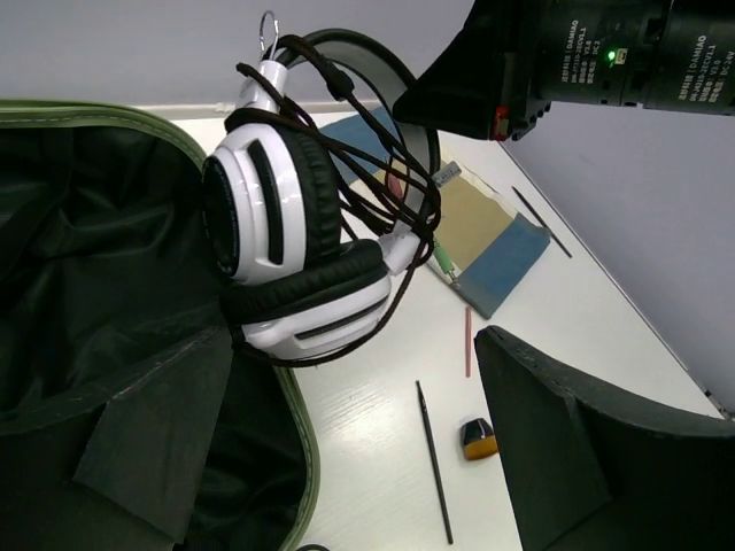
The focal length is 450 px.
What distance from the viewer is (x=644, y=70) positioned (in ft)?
0.732

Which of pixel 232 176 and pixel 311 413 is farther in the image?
pixel 311 413

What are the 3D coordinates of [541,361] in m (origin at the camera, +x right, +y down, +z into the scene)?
(0.041, 0.019, 0.106)

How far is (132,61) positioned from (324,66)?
1.317ft

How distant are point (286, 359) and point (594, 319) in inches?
23.00

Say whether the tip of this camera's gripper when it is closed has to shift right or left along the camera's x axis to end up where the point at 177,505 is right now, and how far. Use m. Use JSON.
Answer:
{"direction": "left", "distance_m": 0.042}

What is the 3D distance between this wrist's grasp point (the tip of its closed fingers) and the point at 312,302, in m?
0.080

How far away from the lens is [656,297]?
0.763m

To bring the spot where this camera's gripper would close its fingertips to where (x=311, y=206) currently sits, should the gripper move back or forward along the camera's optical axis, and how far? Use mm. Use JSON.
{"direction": "forward", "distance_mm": 70}

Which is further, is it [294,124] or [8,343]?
[8,343]

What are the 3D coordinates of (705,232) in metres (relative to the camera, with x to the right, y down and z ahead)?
(0.515, -0.076, 0.683)

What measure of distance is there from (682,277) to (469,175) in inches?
15.13

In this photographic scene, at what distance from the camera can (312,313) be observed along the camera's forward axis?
22.8cm

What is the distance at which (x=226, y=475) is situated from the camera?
0.365m

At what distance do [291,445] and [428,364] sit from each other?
23.5 cm

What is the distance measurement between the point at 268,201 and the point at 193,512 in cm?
26.4

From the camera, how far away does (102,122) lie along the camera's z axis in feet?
1.333

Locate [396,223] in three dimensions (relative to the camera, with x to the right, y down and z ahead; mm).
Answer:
(18, -41, 312)

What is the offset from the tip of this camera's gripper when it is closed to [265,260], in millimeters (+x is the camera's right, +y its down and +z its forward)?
(-47, -27, 75)

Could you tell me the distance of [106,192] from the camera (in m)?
0.449

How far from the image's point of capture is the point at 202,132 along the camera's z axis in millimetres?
591

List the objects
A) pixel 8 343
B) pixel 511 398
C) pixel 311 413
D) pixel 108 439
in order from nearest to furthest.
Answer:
pixel 108 439 → pixel 511 398 → pixel 8 343 → pixel 311 413

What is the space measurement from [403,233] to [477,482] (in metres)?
0.304

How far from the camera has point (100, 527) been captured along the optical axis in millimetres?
79

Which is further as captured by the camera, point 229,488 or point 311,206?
point 229,488

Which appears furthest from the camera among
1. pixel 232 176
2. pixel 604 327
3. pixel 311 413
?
pixel 604 327

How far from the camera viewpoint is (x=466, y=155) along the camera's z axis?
0.792 metres
